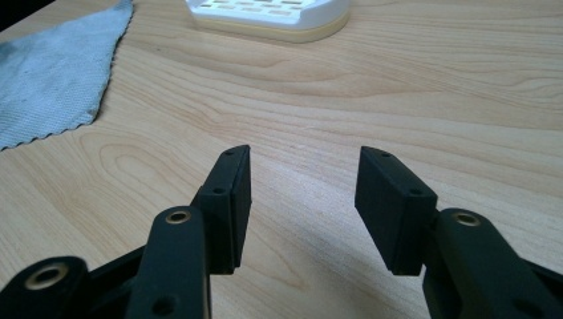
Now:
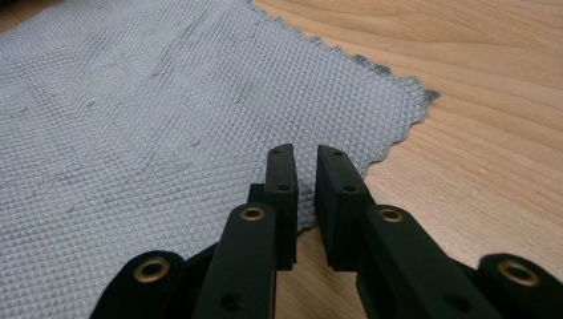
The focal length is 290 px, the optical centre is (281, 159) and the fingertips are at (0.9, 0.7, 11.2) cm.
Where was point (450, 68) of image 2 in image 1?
[381, 116]
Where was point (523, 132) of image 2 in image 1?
[442, 162]
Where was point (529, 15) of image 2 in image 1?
[442, 63]
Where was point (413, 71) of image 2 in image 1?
[350, 122]
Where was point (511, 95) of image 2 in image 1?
[431, 132]
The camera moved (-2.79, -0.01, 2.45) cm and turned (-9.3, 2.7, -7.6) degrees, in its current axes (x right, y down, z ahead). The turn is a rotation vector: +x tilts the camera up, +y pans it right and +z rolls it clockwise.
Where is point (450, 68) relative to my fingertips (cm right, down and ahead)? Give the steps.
In image 1: (381, 116)
Lens distortion: small
Corrected for the turn = (381, 116) rotated by (9.3, -2.7, 7.6) degrees = (377, 81)
Parallax in x = 377 - 450 = -73 px
Pixels from centre = 377 - 281 = 96 px
Depth = (focal length · move right - pixels from centre · move ahead) / parallax = (290 · (-2.79) - 96 · 2.45) / (-73) = (-809.1 - 235.2) / (-73) = -1044.3 / (-73) = 14.3 cm
Right of the camera = (x - centre x) · depth / focal length = (450 - 281) · 14.3 / 290 = 8.3 cm
Down from the camera = (y - centre y) · depth / focal length = (68 - 159) · 14.3 / 290 = -4.5 cm
Offset = (right, down, depth) - fingertips = (8.3, -4.5, 14.3) - (0.9, 0.7, 11.2) = (7.4, -5.2, 3.1) cm
If I closed now, would that point be between the fingertips? no
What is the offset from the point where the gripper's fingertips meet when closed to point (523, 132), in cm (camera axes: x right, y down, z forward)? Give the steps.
In image 1: (442, 162)
Lens distortion: small
Corrected for the turn = (442, 162) rotated by (9.3, -2.7, 7.6) degrees = (427, 135)
Parallax in x = 427 - 523 = -96 px
Pixels from centre = 427 - 281 = 146 px
Depth = (focal length · move right - pixels from centre · move ahead) / parallax = (290 · (-2.79) - 146 · 2.45) / (-96) = (-809.1 - 357.7) / (-96) = -1166.8 / (-96) = 12.2 cm
Right of the camera = (x - centre x) · depth / focal length = (523 - 281) · 12.2 / 290 = 10.2 cm
Down from the camera = (y - centre y) · depth / focal length = (132 - 159) · 12.2 / 290 = -1.1 cm
Offset = (right, down, depth) - fingertips = (10.2, -1.1, 12.2) - (0.9, 0.7, 11.2) = (9.3, -1.8, 1.0) cm
If I closed now, would that point be between the fingertips? no
